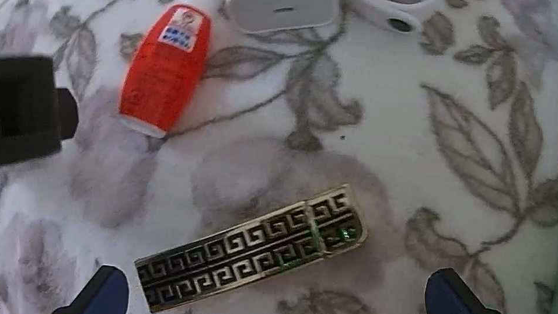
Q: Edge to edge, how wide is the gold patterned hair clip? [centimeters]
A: 1.9
